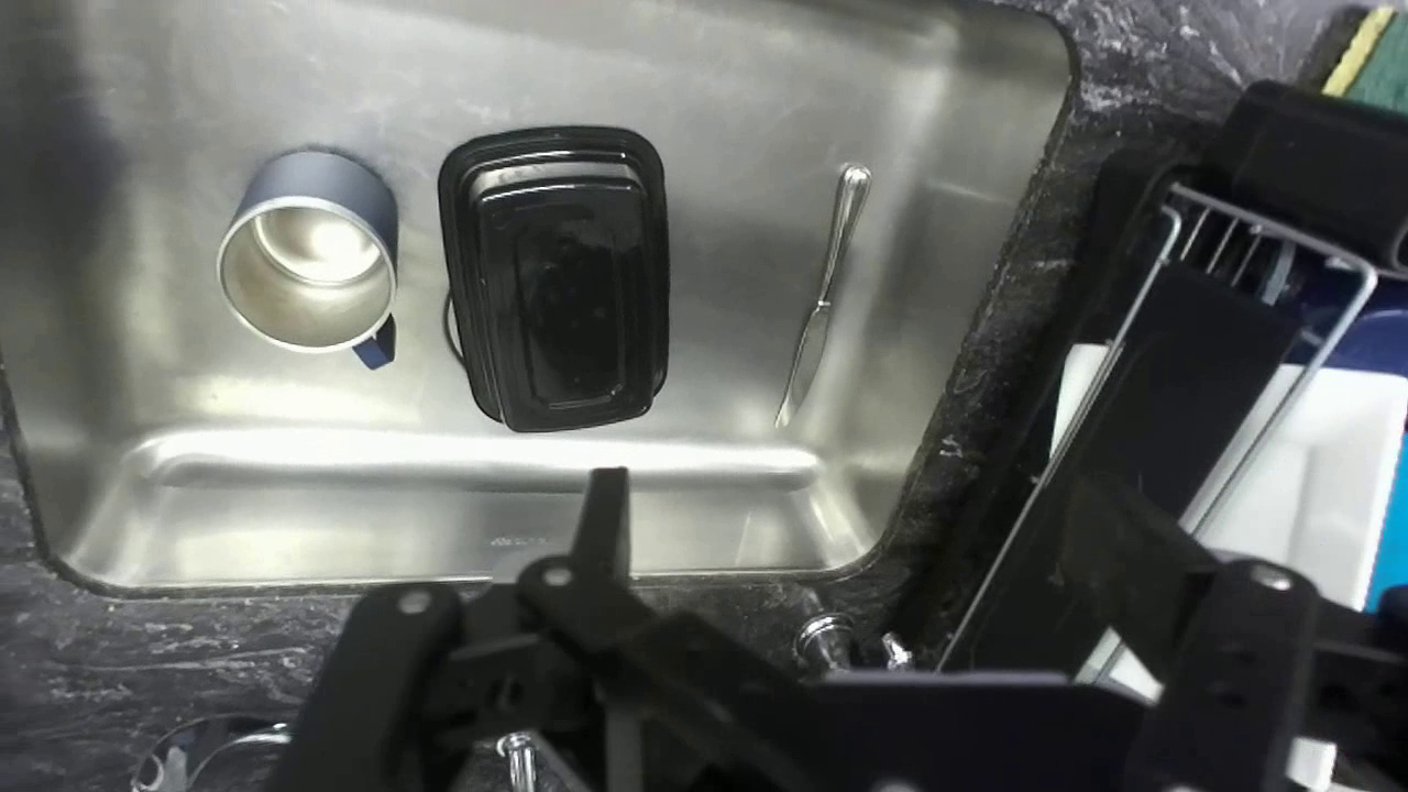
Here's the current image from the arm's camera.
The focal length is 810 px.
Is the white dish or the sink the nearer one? The white dish
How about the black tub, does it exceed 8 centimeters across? Yes
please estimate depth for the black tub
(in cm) Around 53 centimeters
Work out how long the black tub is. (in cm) Around 21 centimeters
